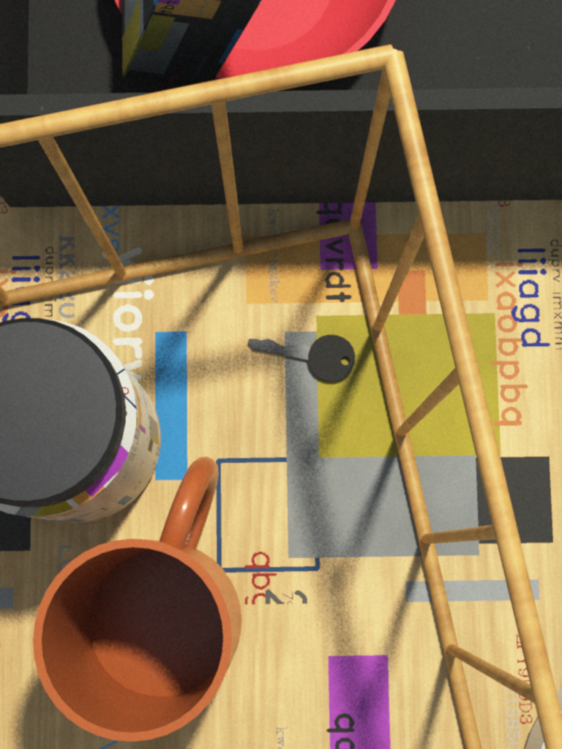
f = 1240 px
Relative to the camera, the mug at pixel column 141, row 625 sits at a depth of 21.3 inches.
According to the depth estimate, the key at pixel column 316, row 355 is 22.0 inches from the camera.
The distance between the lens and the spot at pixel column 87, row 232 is 22.4 inches.
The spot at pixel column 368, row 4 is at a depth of 22.0 inches.
